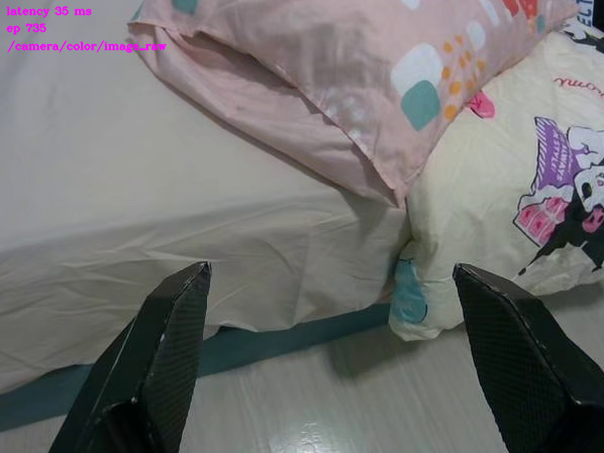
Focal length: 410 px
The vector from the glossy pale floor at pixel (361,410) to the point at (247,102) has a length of 59.7 cm.
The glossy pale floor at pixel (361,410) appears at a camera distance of 76.6 cm.
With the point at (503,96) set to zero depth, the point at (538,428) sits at -50.8 cm.
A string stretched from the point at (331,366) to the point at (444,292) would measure 36.6 cm.
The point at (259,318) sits 54.4 cm from the camera.
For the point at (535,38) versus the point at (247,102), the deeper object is the point at (535,38).
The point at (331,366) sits 80.7 cm from the camera.
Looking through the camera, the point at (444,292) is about 52.2 cm away.
